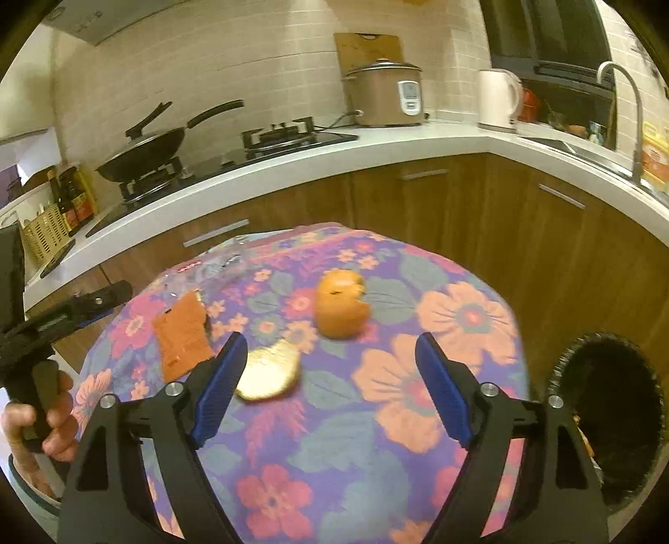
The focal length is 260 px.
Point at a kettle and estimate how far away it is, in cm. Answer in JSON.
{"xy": [497, 98], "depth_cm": 59.8}
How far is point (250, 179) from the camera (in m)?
0.441
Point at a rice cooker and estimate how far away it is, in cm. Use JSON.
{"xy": [385, 94], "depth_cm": 68.0}
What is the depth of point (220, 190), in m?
0.428
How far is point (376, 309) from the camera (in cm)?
26.9
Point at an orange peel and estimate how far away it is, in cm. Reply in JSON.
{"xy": [341, 303], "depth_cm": 23.1}
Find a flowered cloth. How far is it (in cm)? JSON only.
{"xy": [459, 317], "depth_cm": 23.6}
